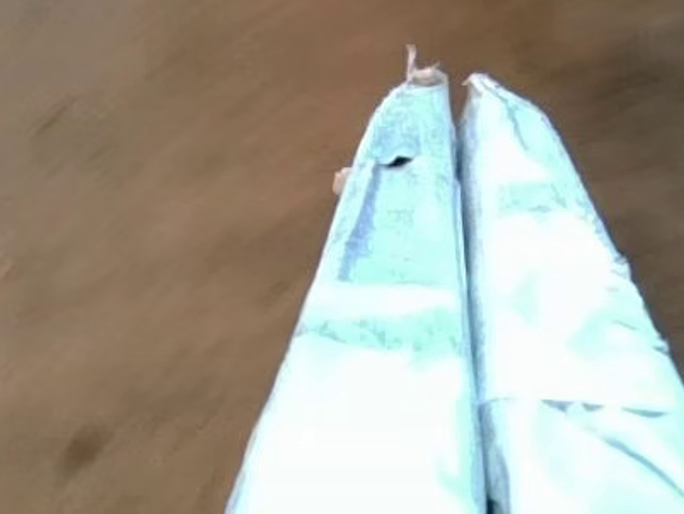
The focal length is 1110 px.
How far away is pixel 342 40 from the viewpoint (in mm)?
632

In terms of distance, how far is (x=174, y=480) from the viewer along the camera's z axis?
2.114 ft

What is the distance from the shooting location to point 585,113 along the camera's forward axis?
2.058 feet

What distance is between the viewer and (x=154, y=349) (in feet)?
2.107

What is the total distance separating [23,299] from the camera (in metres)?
0.643

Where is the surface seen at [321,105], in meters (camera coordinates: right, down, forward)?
(-0.012, -0.087, 0.634)

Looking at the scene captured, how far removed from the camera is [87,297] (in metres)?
0.642

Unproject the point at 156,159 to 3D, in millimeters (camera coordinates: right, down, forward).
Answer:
(-107, -56, 638)

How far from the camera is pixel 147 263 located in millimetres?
640

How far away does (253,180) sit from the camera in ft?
2.089

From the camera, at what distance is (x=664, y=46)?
2.056 feet

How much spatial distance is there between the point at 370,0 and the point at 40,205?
0.738 feet

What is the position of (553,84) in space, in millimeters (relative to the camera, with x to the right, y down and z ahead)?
(121, -98, 625)
